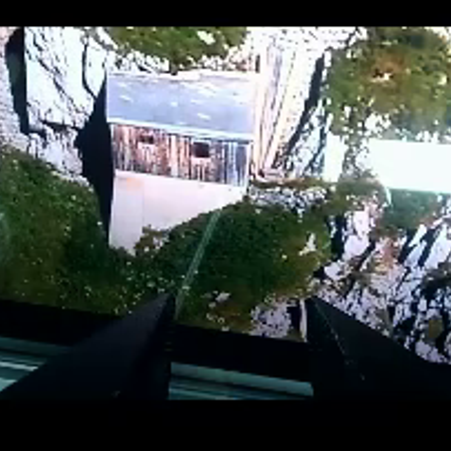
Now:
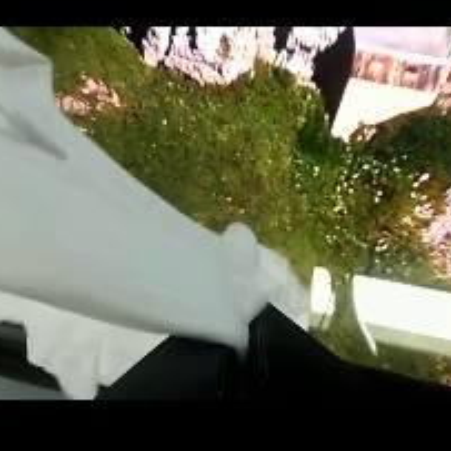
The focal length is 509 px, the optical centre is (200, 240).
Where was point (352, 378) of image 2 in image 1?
on the gripper
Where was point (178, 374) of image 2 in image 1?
on the gripper
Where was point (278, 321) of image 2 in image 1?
on the gripper
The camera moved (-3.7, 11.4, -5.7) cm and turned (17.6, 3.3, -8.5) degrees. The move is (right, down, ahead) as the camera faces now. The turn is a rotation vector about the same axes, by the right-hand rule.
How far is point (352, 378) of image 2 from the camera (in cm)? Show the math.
Match in image 1: it moves with the camera, so can't triangulate
Estimated depth ~ 11.1 cm
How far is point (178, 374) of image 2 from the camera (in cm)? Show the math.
Match in image 1: it moves with the camera, so can't triangulate
Estimated depth ~ 11.4 cm
